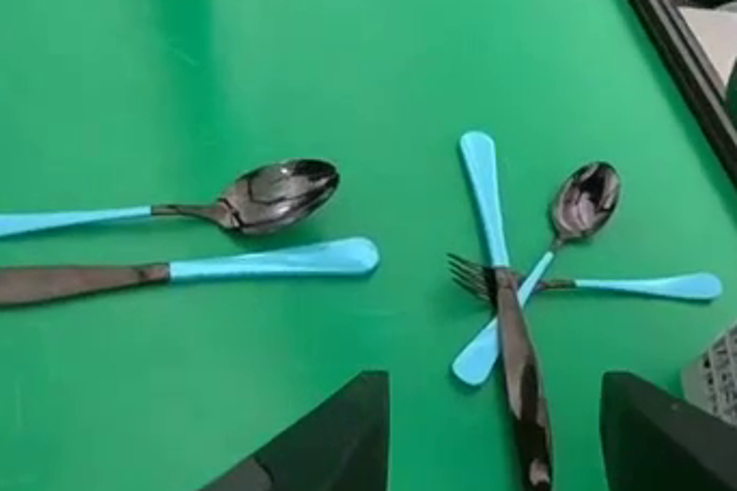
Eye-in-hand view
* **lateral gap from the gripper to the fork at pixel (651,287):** 11.6 cm to the right.
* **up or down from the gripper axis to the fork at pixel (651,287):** Down.
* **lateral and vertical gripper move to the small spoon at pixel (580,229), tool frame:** 7.5 cm to the right, 6.3 cm down.
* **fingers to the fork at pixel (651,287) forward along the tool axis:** 27.6 cm.
